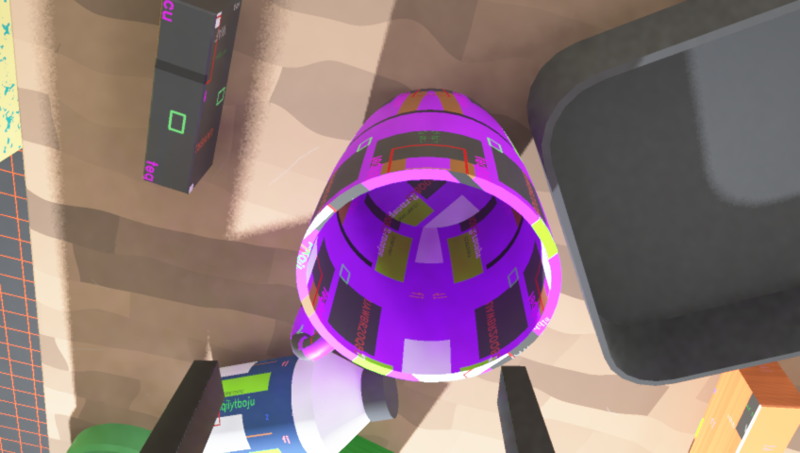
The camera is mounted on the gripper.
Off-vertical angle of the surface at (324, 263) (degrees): 1
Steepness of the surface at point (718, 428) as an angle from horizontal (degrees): 90
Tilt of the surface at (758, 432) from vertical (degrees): 90
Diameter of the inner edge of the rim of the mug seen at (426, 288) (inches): 3
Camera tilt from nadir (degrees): 32
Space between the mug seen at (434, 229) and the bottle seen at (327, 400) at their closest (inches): 2
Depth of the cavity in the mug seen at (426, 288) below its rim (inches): 4
